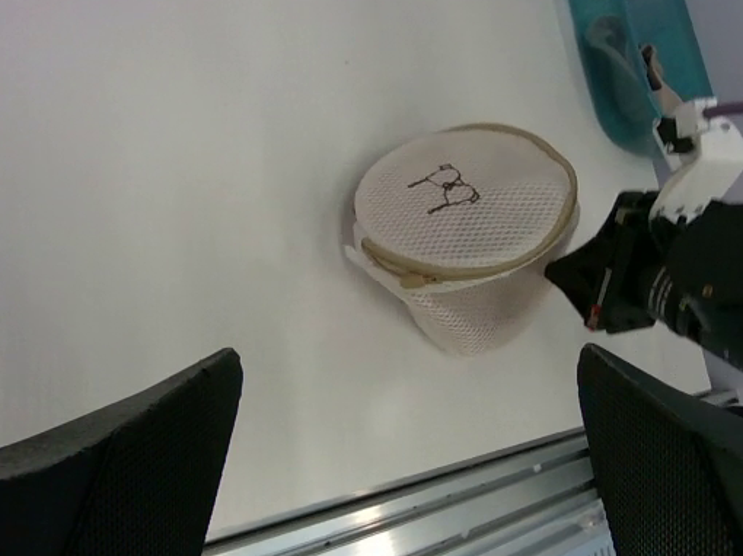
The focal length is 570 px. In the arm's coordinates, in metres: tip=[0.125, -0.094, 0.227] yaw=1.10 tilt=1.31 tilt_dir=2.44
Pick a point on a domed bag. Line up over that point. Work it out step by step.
Domed bag: at (465, 211)
Spot straight below the gripper: (141, 423)
Gap right in the picture: about 0.163 m
Gap up in the picture: about 0.145 m
Picture right, in the arm's axes = (cos(yaw), sin(yaw)) = (cos(1.10), sin(1.10)) = (0.454, 0.891)
Picture up, in the arm's axes = (-sin(yaw), cos(yaw)) = (-0.891, 0.454)
Move = gap right * picture right + gap up * picture up = 0.163 * (0.454, 0.891) + 0.145 * (-0.891, 0.454) = (-0.055, 0.211) m
Target = tip + move = (0.125, -0.094) + (-0.055, 0.211) = (0.070, 0.117) m
Distance to move = sqrt((-0.055)^2 + 0.211^2) = 0.218 m
Already lined up (within 0.02 m)? 0.218 >= 0.02, so no
